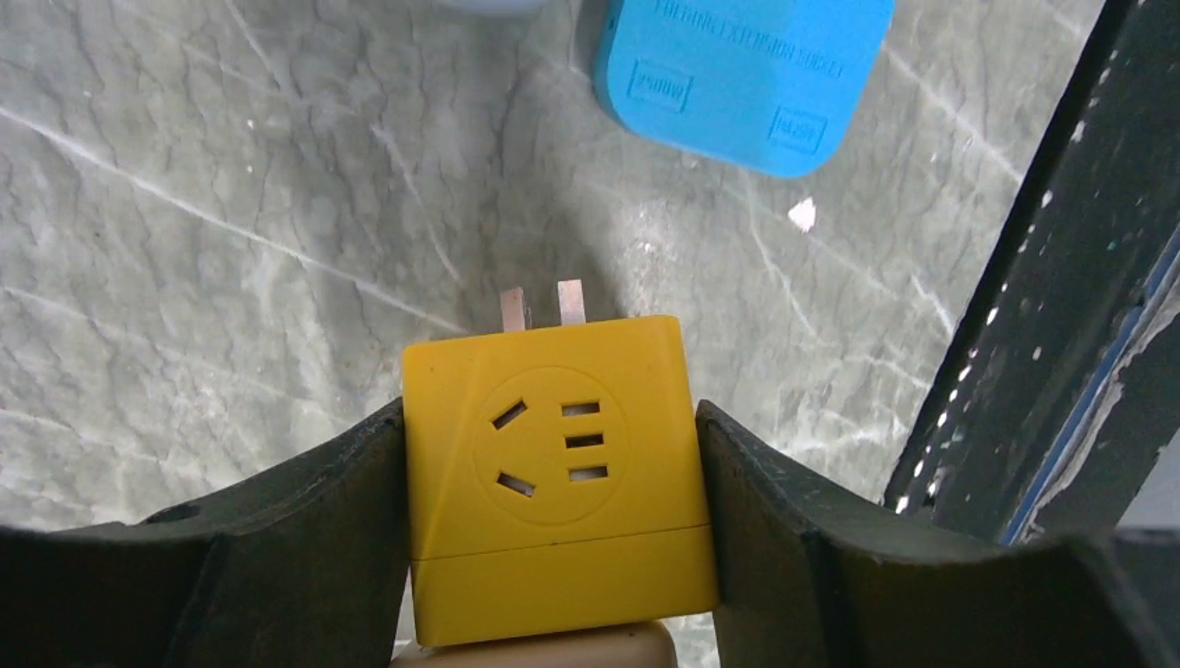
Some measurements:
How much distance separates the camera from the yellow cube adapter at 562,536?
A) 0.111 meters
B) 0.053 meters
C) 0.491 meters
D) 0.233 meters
A
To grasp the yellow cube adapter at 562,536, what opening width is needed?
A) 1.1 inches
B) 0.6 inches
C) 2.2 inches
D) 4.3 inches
C
